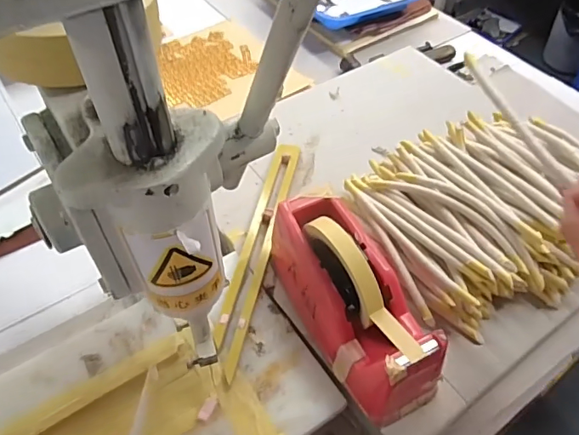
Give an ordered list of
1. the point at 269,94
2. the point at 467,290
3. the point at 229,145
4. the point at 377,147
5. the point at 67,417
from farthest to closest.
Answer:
the point at 377,147
the point at 467,290
the point at 67,417
the point at 229,145
the point at 269,94

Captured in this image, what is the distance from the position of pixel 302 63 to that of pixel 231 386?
1.898ft

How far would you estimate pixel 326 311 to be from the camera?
416mm

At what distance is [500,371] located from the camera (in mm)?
452

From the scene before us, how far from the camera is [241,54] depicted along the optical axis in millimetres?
845

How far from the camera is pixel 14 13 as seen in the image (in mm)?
160

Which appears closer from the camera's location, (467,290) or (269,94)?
(269,94)

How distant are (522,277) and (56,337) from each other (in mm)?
487

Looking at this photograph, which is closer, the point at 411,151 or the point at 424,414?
the point at 424,414

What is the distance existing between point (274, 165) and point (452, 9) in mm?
1805

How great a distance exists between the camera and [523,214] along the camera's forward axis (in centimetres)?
47.4

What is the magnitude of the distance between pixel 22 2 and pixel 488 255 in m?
0.43

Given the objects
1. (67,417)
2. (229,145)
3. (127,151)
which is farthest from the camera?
(67,417)

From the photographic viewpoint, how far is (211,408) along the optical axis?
424 mm

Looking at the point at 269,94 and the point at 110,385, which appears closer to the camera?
the point at 269,94

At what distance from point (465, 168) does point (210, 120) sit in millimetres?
346

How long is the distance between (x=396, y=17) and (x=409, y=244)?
0.59 meters

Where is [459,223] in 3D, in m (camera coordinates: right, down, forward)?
(0.173, 0.006, 0.492)

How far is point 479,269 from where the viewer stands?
45.4cm

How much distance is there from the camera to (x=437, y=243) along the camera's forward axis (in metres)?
0.48

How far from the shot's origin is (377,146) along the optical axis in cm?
63.1

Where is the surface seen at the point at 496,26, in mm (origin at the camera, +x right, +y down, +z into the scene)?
(885, -816, 2068)

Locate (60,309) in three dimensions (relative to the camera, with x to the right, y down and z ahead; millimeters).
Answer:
(-263, 105, 555)
